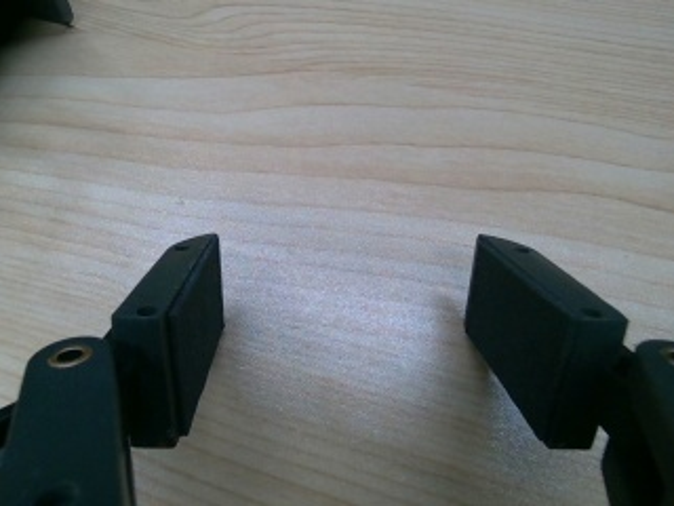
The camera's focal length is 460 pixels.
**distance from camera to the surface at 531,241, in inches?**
4.8 inches

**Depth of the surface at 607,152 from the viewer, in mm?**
138 millimetres

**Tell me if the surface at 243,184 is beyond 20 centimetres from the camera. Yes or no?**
no

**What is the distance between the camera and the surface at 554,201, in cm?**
12.8 centimetres

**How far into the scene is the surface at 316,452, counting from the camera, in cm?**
9.4 centimetres

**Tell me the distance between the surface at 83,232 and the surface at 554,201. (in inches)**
5.0 inches

